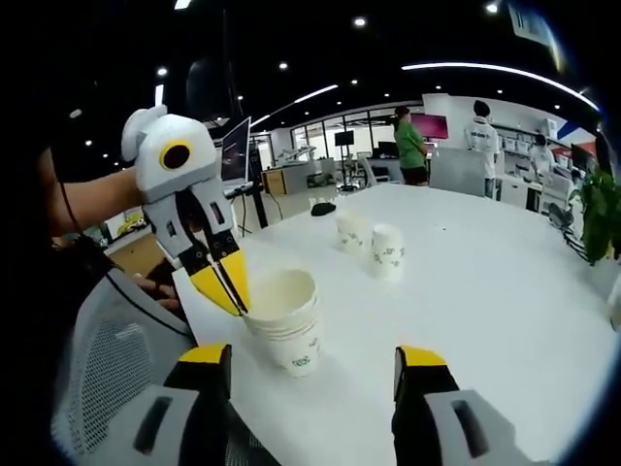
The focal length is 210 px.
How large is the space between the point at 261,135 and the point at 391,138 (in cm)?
368.0

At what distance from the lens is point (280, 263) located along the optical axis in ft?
1.487

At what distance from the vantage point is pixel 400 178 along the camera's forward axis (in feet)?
12.097

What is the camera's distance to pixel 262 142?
5229 millimetres

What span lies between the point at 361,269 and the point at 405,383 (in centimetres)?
32.2

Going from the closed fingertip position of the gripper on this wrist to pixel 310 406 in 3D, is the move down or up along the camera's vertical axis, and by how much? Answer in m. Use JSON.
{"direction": "down", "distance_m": 0.106}

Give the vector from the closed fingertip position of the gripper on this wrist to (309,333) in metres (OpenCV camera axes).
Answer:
(-0.014, 0.017, 0.041)

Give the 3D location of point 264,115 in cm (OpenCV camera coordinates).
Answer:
(-133.0, -380.1, 468.2)

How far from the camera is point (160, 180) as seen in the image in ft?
0.419

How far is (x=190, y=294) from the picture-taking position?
38.5 centimetres

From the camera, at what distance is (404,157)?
2.049 metres

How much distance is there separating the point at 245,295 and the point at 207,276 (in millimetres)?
35

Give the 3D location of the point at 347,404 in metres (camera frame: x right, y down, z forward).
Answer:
(0.037, 0.158, 0.165)

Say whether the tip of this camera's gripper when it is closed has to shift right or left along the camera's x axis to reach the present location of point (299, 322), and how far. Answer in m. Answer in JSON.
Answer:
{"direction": "left", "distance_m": 0.021}

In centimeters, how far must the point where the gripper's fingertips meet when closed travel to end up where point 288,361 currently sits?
8.5

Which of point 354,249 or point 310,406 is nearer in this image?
point 310,406

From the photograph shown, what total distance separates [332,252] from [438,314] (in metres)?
0.269

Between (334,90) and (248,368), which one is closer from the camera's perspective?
(248,368)

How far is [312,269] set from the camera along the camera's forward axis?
41.1 cm

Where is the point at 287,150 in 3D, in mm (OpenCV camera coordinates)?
(-662, -2721, 5062)

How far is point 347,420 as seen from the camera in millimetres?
147

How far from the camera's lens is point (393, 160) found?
3.736 m

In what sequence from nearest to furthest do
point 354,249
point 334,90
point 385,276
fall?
point 385,276, point 354,249, point 334,90

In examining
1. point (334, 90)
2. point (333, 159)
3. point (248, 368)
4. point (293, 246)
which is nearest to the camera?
point (248, 368)

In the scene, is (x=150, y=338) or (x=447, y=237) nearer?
(x=150, y=338)

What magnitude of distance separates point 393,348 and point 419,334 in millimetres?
43

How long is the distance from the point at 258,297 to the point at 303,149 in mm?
5511
